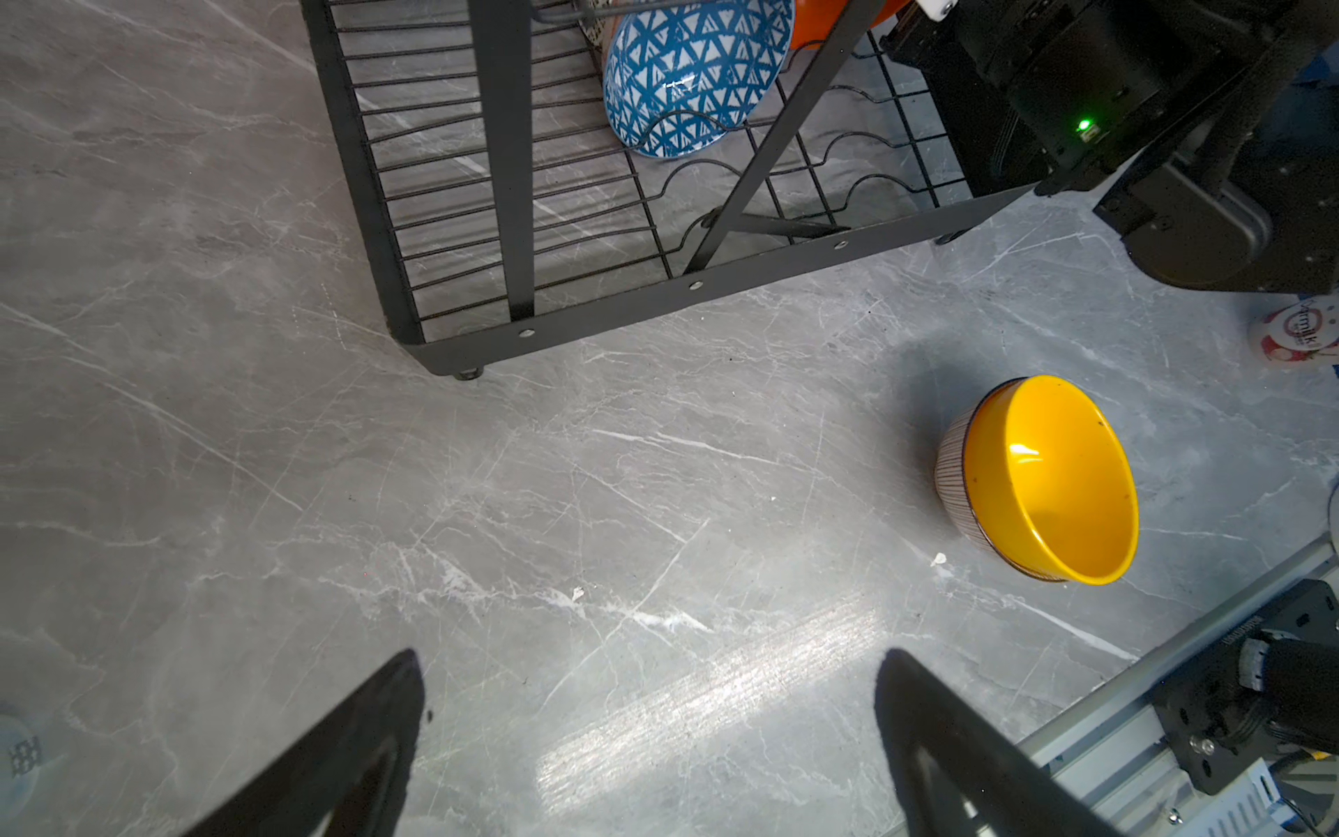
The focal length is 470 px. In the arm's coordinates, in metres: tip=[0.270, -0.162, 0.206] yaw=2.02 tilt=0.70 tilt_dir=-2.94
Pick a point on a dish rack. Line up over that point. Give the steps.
Dish rack: pixel (518, 257)
Where the gripper would land: (593, 572)
Error right in the image ≈ -0.039 m
Error up in the image ≈ 0.119 m
Image right, in the arm's axes = (cos(yaw), sin(yaw)) = (cos(2.02), sin(2.02)) = (-0.434, 0.901)
Image up, in the arm's axes = (-sin(yaw), cos(yaw)) = (-0.901, -0.434)
Move = error right × image right + error up × image up = -0.039 × (-0.434, 0.901) + 0.119 × (-0.901, -0.434) = (-0.090, -0.087) m
New position = tip + move = (0.270, -0.162) + (-0.090, -0.087) = (0.180, -0.249) m
Length of the move = √((-0.090)² + (-0.087)²) = 0.125 m
Lined up before moving (within 0.02 m)? 0.125 ≥ 0.02, so no
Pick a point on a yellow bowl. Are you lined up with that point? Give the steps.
Yellow bowl: pixel (1048, 480)
Where the gripper would land: (593, 572)
Error right in the image ≈ 0.291 m
Error up in the image ≈ 0.049 m
Image right, in the arm's axes = (cos(yaw), sin(yaw)) = (cos(2.02), sin(2.02)) = (-0.434, 0.901)
Image up, in the arm's axes = (-sin(yaw), cos(yaw)) = (-0.901, -0.434)
Move = error right × image right + error up × image up = 0.291 × (-0.434, 0.901) + 0.049 × (-0.901, -0.434) = (-0.170, 0.241) m
New position = tip + move = (0.270, -0.162) + (-0.170, 0.241) = (0.100, 0.079) m
Length of the move = √((-0.170)² + 0.241²) = 0.295 m
Lined up (within 0.02 m)? 0.295 ≥ 0.02, so no
